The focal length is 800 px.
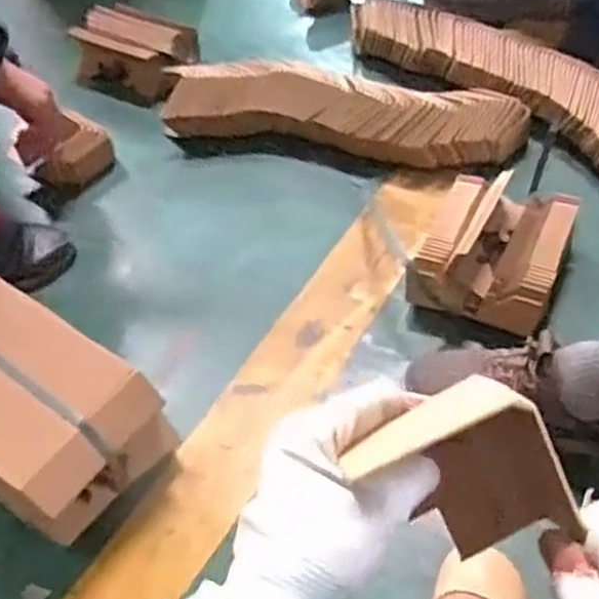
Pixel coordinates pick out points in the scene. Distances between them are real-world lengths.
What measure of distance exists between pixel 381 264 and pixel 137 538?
0.474 m

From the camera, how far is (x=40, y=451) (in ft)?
2.496

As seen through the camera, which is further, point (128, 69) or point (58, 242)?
point (128, 69)

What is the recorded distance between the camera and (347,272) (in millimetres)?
1075

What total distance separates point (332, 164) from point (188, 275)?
288mm

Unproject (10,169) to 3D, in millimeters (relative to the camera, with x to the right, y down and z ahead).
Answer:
(-402, -178, 1188)

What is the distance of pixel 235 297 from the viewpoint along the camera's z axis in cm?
109.1

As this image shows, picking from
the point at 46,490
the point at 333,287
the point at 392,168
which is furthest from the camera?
the point at 392,168

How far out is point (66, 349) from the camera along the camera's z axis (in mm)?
821

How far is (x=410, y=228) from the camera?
1.114 meters

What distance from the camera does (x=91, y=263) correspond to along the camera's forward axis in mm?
1145

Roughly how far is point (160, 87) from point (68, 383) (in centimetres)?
68.4

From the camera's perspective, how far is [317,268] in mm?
1097

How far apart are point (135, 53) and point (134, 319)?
0.519 meters

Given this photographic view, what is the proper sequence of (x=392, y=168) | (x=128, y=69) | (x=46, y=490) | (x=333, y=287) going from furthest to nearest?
(x=128, y=69) → (x=392, y=168) → (x=333, y=287) → (x=46, y=490)

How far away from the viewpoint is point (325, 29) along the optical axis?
1.500m

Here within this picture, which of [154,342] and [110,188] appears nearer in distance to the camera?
[154,342]

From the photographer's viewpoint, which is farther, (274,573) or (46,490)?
(46,490)

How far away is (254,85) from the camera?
47.48 inches

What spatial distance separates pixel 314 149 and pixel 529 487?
0.937m

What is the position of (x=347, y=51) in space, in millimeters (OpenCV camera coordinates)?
(86, -428, 1447)

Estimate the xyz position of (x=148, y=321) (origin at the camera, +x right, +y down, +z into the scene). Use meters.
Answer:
(-0.198, 0.031, 1.083)

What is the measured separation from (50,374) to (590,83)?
2.860ft
